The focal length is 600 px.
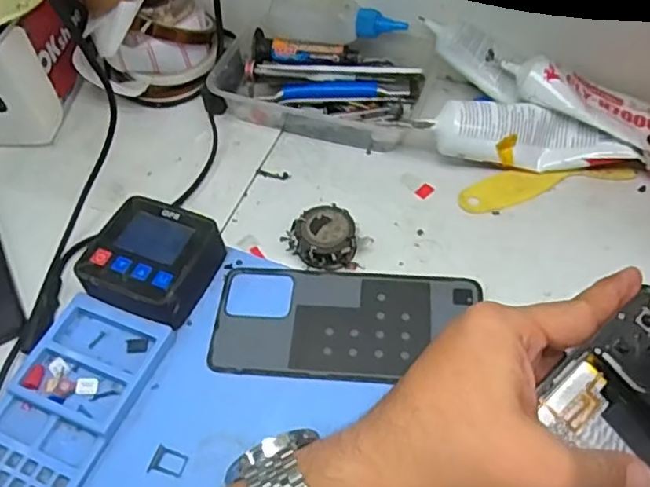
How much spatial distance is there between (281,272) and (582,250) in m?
0.198

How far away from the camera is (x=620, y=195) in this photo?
427mm

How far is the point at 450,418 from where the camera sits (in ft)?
0.768

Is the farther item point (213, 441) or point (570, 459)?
point (213, 441)

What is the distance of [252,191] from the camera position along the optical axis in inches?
17.64

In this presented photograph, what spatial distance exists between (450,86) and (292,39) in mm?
137

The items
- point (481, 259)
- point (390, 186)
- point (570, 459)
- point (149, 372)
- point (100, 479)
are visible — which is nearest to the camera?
point (570, 459)

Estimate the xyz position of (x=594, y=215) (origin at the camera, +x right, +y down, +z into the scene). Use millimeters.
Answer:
(185, -19, 416)

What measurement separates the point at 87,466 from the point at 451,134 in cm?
30.4

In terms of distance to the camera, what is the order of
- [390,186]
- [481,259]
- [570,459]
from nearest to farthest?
1. [570,459]
2. [481,259]
3. [390,186]

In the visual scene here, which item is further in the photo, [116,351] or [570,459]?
[116,351]

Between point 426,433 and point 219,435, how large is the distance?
139mm

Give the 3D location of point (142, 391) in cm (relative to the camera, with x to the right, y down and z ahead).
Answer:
(-10.3, 8.4, 34.2)

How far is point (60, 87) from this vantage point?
499 mm

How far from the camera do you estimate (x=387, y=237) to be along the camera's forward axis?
16.29 inches

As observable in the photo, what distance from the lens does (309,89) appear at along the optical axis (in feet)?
1.617

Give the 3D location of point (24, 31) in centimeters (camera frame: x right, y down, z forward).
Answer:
(-22.0, -15.5, 44.3)

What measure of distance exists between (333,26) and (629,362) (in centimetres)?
33.0

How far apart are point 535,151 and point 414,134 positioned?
89 mm

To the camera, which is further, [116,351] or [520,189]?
[520,189]

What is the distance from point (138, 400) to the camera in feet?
1.117

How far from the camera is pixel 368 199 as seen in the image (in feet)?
1.438

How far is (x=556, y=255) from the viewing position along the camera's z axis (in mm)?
396
